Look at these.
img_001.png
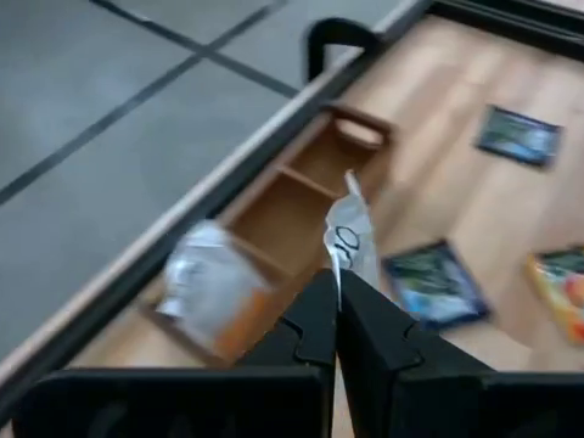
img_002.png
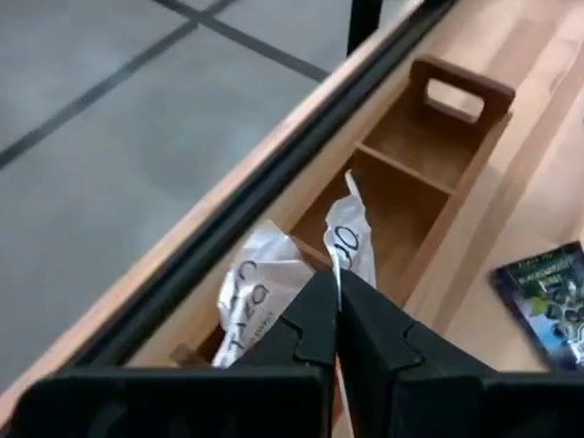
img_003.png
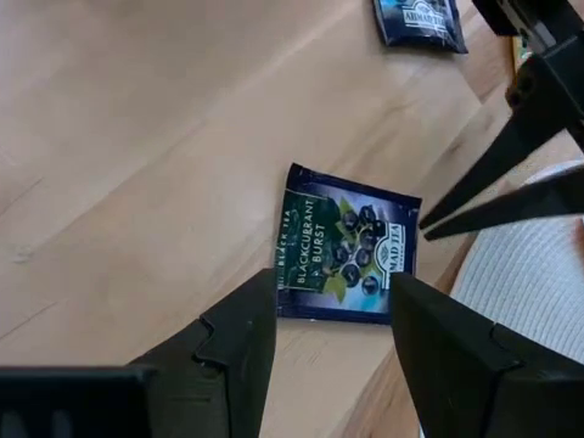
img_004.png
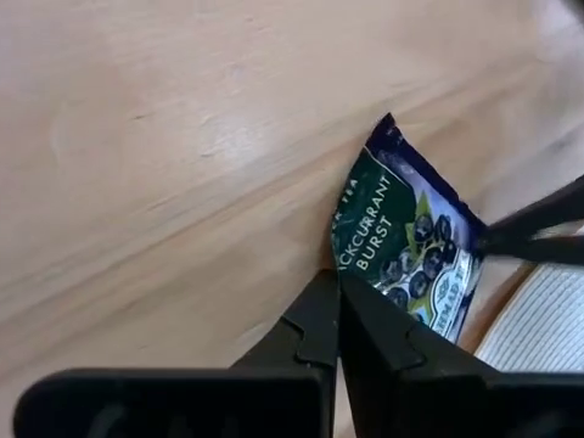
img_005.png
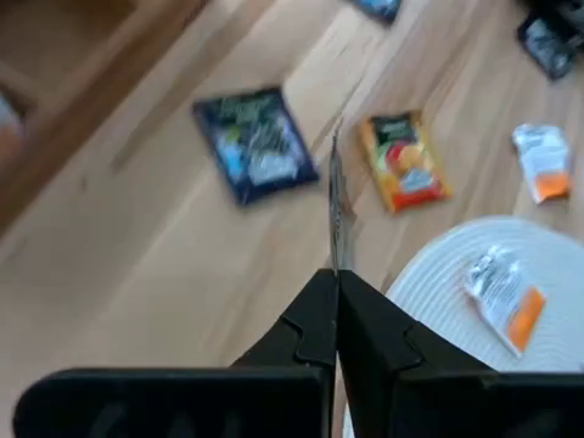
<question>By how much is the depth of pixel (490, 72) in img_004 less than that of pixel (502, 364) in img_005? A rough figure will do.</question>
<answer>156mm</answer>
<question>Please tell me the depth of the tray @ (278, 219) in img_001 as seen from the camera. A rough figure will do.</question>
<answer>~359mm</answer>
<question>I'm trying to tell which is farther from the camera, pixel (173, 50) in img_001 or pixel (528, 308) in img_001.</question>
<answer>pixel (173, 50) in img_001</answer>
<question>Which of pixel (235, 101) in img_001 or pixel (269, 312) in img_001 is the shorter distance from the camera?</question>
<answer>pixel (269, 312) in img_001</answer>
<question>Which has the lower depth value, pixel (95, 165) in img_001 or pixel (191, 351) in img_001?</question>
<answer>pixel (191, 351) in img_001</answer>
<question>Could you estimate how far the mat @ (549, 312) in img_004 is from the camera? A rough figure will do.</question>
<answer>~174mm</answer>
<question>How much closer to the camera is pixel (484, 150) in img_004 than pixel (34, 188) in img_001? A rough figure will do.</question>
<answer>1409mm</answer>
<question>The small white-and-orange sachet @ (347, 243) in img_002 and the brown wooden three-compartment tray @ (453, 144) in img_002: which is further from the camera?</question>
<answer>the brown wooden three-compartment tray</answer>
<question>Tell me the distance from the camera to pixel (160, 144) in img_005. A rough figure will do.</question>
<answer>~242mm</answer>
